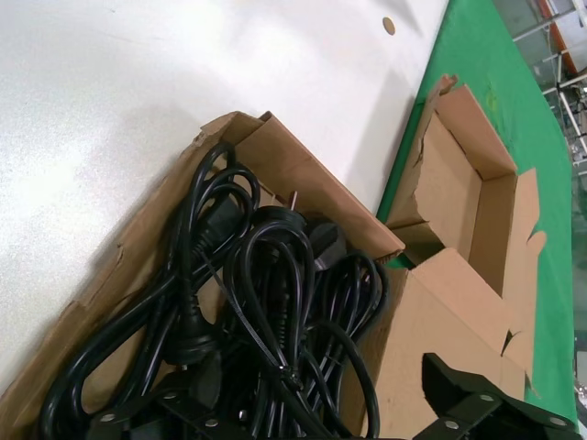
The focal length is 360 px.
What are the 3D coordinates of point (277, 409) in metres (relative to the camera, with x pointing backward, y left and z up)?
(-0.204, 0.010, -0.107)

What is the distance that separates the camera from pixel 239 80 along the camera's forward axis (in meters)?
0.316

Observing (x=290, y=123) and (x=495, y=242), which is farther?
(x=495, y=242)

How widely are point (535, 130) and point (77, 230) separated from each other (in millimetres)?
925

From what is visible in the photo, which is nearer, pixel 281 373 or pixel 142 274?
pixel 281 373

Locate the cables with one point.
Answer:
[265,294]

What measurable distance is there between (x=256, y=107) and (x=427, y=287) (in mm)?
231

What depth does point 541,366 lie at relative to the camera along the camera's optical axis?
1.938 feet

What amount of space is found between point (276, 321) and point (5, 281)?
5.89 inches

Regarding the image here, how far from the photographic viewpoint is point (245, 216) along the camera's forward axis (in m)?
0.260

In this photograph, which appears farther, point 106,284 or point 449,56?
point 449,56

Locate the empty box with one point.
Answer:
(459, 184)

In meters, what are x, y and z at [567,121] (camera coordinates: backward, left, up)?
(-4.004, -3.064, 1.137)

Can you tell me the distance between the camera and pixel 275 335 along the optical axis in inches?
8.46

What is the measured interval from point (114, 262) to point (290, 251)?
10.3cm

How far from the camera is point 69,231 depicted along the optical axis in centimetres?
21.3

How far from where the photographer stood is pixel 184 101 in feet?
0.911

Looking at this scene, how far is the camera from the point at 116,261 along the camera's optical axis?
184 millimetres

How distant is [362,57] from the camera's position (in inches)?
17.44
